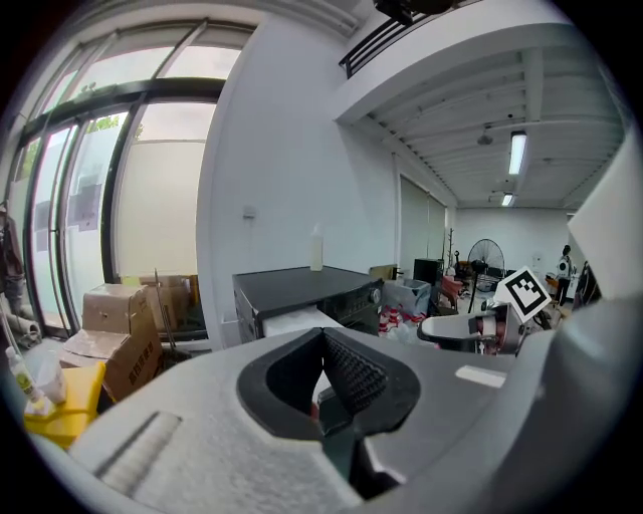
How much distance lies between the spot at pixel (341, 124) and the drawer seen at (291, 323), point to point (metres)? Roughly 1.95 m
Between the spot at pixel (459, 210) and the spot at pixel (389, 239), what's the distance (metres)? Roughly 4.84 m
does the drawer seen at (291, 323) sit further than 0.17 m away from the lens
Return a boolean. True
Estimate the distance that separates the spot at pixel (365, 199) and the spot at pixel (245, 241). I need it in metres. Roughly 1.32 m
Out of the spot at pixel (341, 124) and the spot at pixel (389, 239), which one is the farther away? The spot at pixel (389, 239)
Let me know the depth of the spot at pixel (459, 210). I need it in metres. Roughly 4.27 m
